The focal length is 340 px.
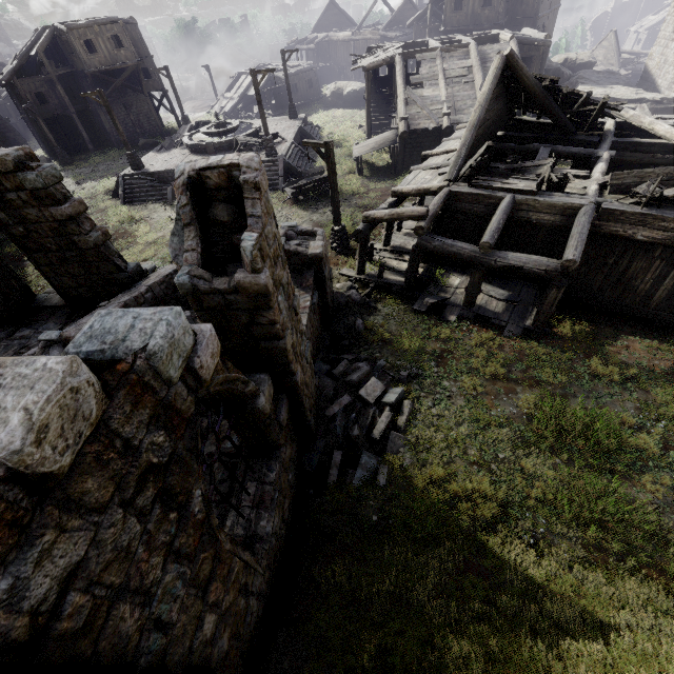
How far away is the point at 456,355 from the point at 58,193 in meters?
12.6

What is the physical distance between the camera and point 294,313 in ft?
21.0

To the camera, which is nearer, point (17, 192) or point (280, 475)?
point (280, 475)

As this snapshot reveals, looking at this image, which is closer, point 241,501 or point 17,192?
point 241,501

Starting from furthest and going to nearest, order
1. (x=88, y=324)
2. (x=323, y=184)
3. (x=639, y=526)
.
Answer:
(x=323, y=184)
(x=639, y=526)
(x=88, y=324)

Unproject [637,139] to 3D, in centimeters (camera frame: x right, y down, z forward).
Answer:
(1204, -791, 1350)

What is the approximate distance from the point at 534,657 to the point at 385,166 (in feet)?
81.4

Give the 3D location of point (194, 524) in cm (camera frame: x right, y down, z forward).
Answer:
(-140, 184, 330)

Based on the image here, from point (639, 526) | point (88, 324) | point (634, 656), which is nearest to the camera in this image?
point (88, 324)

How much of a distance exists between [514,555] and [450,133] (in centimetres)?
2279

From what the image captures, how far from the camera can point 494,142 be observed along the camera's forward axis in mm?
14703

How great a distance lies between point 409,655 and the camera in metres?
4.14

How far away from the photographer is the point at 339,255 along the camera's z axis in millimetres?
16250

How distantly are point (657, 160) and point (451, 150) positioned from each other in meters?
7.92

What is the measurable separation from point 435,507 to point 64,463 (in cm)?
677

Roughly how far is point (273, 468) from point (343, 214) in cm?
1503

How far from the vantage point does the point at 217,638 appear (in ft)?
12.0

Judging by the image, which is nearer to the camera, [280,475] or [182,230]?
[182,230]

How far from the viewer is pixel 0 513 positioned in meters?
1.64

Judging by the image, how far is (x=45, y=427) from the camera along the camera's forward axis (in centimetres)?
179

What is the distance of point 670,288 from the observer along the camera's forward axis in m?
10.3

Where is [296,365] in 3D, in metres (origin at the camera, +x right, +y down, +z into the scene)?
(-0.77, 0.55, 6.40)

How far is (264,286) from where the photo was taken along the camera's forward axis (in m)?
4.75
